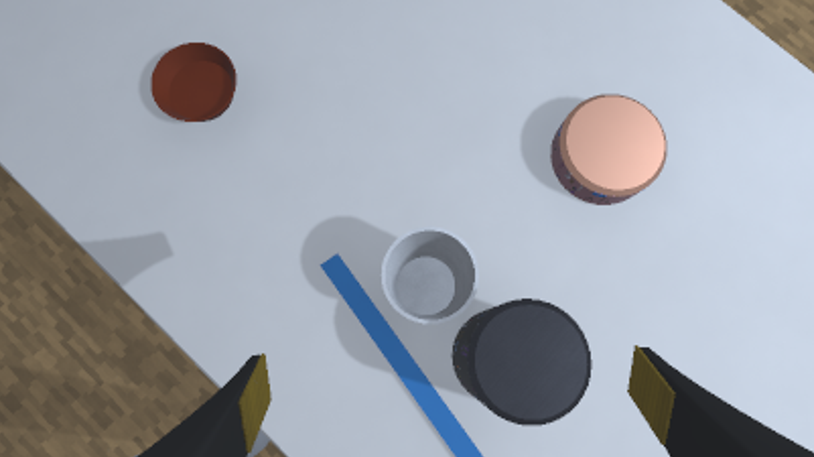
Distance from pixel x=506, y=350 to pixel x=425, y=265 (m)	0.131
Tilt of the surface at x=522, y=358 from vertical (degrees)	90
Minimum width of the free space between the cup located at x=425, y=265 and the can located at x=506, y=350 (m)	0.010
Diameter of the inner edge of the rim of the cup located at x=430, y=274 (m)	0.060
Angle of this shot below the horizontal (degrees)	78
